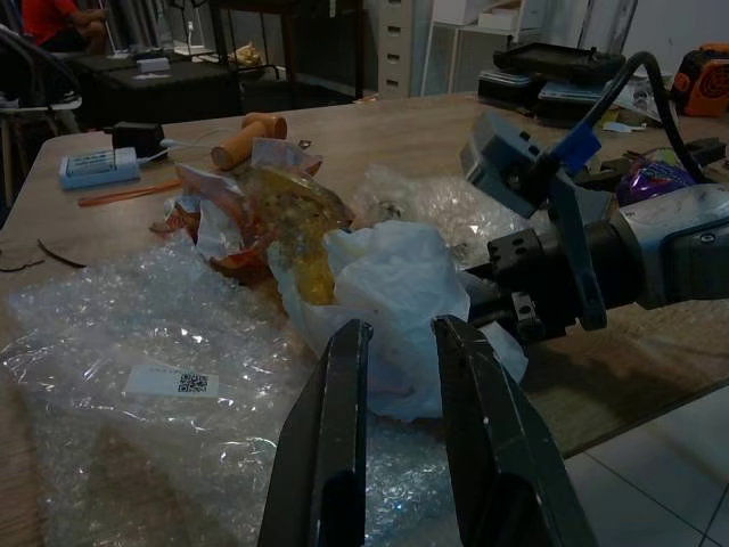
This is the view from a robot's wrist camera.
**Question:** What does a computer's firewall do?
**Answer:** It filters network traffic to block connections that aren't allowed.

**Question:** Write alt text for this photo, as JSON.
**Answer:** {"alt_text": "A robot gripper's dark fingers point at crumpled plastic packaging on a cluttered wooden table, with another robot arm reaching in from the right."}

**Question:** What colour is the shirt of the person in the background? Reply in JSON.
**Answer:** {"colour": "red"}

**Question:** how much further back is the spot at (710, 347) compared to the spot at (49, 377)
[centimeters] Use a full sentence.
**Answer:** From the camera, the spot at (710, 347) is more distant than the spot at (49, 377) by 7.5 cm.

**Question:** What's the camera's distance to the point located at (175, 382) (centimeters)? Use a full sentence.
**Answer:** The estimated depth of the point located at (175, 382) from the camera is 22.4 cm.

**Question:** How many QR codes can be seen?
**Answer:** There is one QR code in view.

